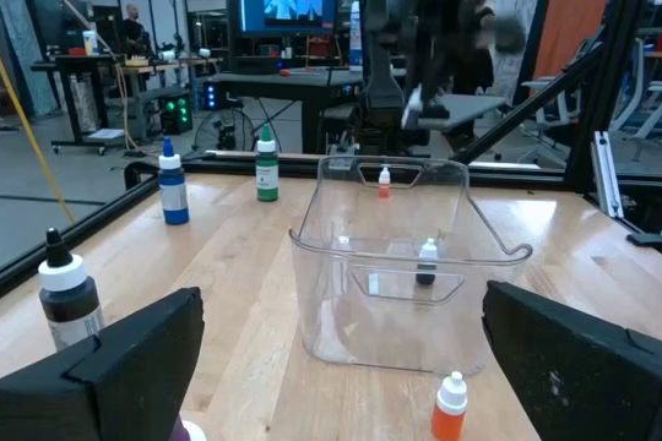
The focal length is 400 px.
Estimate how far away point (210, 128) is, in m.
3.42
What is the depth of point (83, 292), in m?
0.27
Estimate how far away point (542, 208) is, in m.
0.59
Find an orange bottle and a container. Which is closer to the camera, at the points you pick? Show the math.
Orange bottle: pixel (449, 414), depth ≈ 23.6 cm
Container: pixel (383, 320), depth ≈ 27.5 cm
Depths: 23.6 < 27.5
Answer: orange bottle
